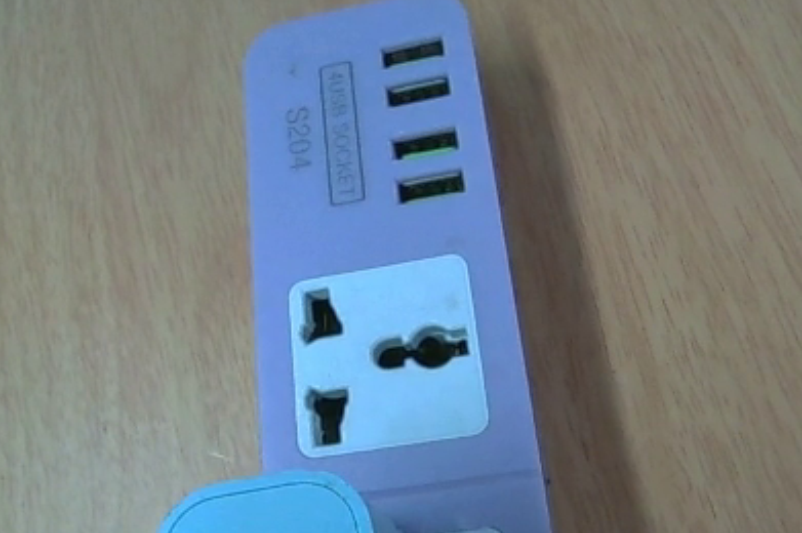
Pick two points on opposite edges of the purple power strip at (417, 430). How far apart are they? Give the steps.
Actual size ≈ 4.8 cm
Endpoints: (263, 455), (533, 412)
Size in pixels = sqrt((533 - 263)^2 + (455 - 412)^2) = 273 px
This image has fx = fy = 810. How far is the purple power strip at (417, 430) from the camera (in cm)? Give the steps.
Depth = focal length * actual size / size in pixels = 810 * 4.8 / 273 = 14.2 cm
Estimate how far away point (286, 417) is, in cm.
14.5
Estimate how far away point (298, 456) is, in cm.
14.2
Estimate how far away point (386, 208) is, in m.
0.15
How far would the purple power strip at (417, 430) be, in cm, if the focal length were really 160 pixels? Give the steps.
Depth = focal length * actual size / size in pixels = 160 * 4.8 / 273 = 2.8 cm
